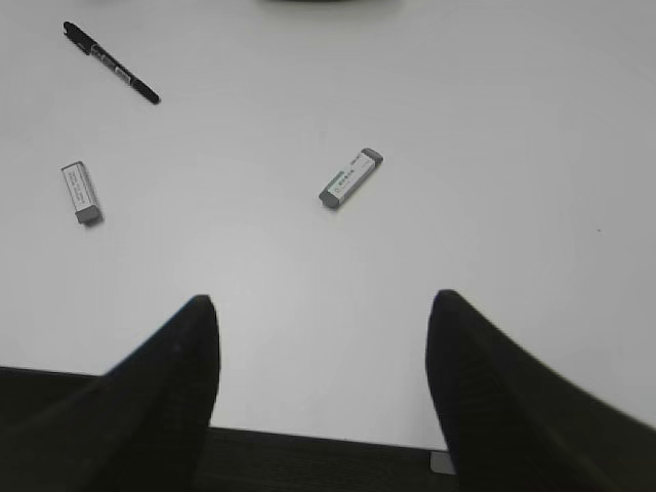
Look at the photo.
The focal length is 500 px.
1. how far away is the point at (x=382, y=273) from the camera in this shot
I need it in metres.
About 0.359 metres from the camera.
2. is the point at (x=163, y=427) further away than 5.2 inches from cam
no
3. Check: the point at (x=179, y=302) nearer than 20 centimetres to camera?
no
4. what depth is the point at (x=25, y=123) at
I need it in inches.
The camera is 17.3 inches from the point at (x=25, y=123).
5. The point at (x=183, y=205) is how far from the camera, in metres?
Its depth is about 0.393 metres.
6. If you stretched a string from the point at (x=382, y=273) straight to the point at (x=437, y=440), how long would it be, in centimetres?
Around 11.3 centimetres, point to point.
